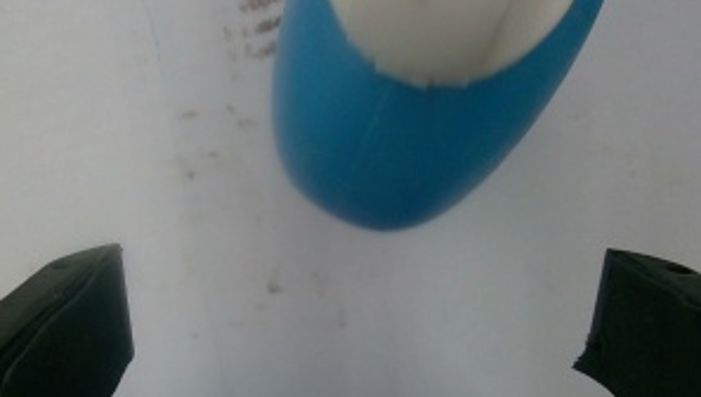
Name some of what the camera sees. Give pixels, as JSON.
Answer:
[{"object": "bottle", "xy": [430, 79]}]

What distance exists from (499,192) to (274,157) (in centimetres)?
11.3

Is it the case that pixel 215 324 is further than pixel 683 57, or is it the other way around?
pixel 215 324

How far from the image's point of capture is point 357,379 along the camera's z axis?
28.1 cm

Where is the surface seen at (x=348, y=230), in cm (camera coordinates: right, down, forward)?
(-0.2, 1.7, 26.7)

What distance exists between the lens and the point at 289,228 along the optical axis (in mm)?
271

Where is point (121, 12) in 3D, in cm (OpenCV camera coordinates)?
(-11.9, -9.6, 26.1)

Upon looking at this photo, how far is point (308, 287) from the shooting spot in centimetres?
27.6

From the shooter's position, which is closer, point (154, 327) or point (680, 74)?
point (680, 74)

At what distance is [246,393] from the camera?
11.47 inches

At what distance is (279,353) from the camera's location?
284mm

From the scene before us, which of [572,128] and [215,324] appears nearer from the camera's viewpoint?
[572,128]

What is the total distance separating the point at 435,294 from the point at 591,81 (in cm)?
12.3

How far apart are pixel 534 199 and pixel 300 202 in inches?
4.52

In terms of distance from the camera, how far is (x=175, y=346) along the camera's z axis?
292 mm

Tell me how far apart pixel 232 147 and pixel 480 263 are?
140 millimetres

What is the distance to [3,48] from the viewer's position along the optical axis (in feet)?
0.891

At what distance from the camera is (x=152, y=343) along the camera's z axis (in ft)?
0.964
